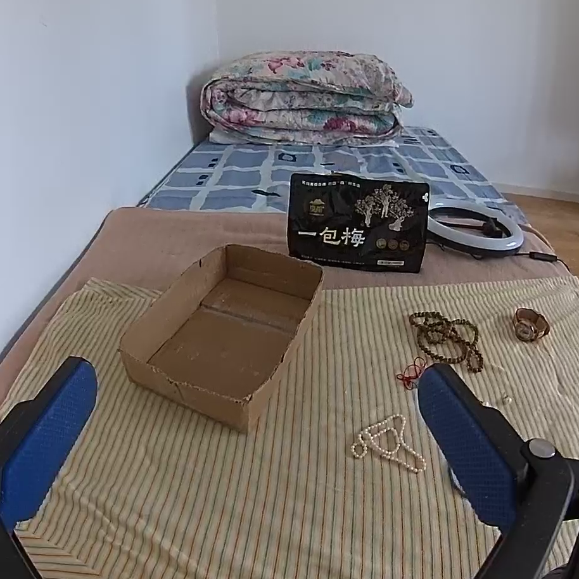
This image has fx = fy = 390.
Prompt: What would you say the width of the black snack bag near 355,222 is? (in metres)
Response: 0.152 metres.

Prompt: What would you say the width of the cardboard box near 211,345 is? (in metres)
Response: 0.182 metres.

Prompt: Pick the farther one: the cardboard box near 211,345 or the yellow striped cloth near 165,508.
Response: The cardboard box.

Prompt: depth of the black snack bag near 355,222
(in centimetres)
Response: 63.5 centimetres.

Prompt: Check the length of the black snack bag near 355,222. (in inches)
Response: 9.3 inches.

